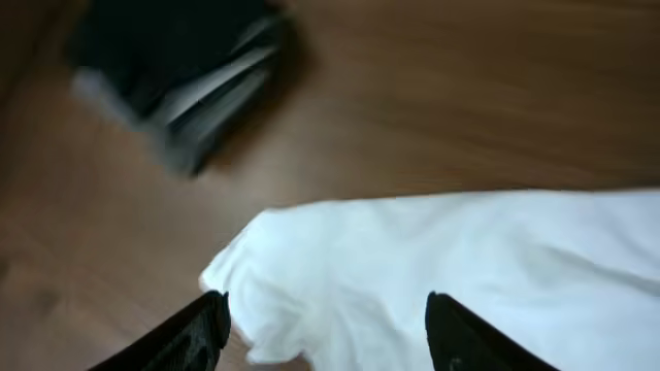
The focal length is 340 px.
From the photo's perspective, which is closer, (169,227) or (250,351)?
(250,351)

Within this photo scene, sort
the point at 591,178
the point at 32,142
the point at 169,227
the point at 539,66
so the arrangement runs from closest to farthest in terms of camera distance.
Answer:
the point at 591,178
the point at 539,66
the point at 169,227
the point at 32,142

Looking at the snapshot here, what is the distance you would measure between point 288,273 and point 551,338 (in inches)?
12.15

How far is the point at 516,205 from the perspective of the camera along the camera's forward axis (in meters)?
0.401

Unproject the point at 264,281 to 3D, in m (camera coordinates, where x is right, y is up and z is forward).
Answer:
(-0.083, -0.129, 0.444)

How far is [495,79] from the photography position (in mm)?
446

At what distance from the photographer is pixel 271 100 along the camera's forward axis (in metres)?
0.516

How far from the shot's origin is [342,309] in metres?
0.413

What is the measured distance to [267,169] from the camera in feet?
1.595

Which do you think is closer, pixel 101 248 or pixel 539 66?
pixel 539 66

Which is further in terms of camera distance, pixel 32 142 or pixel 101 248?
pixel 32 142

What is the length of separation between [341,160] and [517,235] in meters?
0.236

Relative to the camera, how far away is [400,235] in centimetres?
42.1

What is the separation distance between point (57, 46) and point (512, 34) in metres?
0.818

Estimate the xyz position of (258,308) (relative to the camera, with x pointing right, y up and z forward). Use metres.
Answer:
(-0.090, -0.162, 0.436)

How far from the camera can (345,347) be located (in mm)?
401

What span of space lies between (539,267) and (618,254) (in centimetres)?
8.2

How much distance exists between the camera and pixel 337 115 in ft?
1.588

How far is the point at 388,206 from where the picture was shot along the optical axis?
0.434 meters

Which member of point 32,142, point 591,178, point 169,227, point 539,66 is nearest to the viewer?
point 591,178

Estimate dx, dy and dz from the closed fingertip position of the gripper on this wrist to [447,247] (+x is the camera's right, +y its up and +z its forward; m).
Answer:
(0.146, -0.042, 0.311)

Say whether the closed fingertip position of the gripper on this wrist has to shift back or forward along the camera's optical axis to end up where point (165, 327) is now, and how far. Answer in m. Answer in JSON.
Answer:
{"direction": "back", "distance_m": 0.026}

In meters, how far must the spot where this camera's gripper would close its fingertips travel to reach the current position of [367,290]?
0.336

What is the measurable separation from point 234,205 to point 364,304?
8.90 inches

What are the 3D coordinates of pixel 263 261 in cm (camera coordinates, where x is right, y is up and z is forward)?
(-8.6, -10.4, 45.1)

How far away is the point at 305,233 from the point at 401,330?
0.549 feet

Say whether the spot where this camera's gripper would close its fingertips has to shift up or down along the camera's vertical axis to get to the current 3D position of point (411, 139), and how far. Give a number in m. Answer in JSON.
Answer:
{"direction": "up", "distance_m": 0.095}
